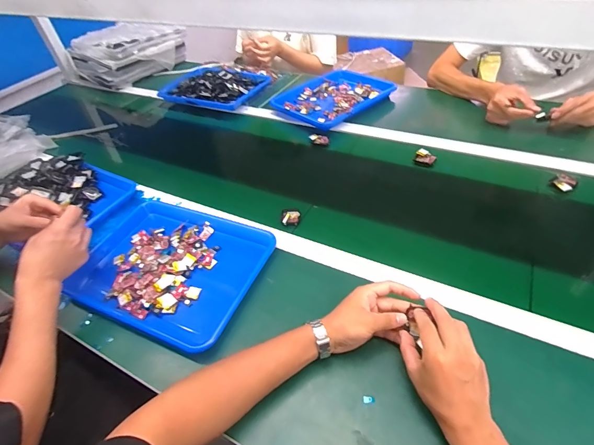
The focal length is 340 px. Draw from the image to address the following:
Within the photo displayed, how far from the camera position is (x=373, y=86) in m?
1.063

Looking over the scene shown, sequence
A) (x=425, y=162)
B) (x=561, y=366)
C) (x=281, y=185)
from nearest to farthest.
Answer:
(x=561, y=366)
(x=425, y=162)
(x=281, y=185)

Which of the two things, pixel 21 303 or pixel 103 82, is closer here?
pixel 21 303

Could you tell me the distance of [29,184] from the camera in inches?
30.24

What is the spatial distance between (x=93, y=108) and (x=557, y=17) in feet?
4.719

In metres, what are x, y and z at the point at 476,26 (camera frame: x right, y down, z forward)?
(0.166, -0.182, 0.315)

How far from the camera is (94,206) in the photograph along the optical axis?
758mm

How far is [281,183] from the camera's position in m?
2.008

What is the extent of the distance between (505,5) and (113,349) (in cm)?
66.5

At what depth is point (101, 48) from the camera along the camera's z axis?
1171mm

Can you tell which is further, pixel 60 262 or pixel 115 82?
pixel 115 82

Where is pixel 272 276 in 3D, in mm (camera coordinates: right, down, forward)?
(-42, 94, 593)

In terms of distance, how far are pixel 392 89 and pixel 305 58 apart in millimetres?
384

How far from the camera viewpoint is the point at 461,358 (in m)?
0.375

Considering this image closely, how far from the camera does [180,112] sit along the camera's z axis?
1.123 m

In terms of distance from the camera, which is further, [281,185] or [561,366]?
[281,185]

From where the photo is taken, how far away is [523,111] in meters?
0.791

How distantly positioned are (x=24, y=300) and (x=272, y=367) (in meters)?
0.368

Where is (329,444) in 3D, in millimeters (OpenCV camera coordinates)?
(39, 269, 411)

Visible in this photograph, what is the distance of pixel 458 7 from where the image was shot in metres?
0.309

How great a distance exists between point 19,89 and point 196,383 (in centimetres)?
192.9

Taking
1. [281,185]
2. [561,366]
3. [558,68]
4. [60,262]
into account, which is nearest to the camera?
[561,366]

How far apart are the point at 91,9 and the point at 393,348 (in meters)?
0.675
